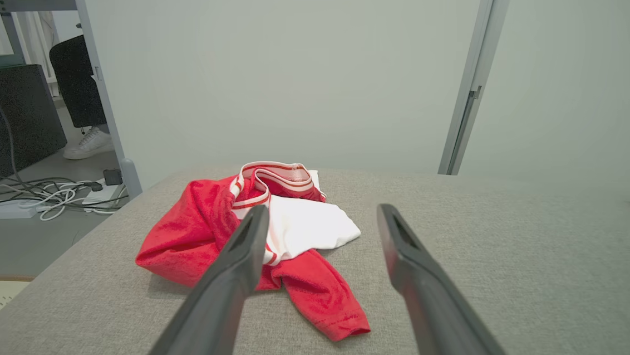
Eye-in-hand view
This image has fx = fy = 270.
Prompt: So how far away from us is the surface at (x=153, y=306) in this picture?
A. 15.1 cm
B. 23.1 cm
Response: B. 23.1 cm

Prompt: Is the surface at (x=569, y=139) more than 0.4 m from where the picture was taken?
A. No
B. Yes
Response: B. Yes

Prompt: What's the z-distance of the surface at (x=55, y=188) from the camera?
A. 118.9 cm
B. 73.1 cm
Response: A. 118.9 cm

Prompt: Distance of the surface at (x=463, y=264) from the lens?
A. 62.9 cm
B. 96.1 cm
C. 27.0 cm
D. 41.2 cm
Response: C. 27.0 cm

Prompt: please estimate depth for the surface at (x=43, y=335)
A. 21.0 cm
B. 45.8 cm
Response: A. 21.0 cm

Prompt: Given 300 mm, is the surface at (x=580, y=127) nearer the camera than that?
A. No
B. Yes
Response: A. No

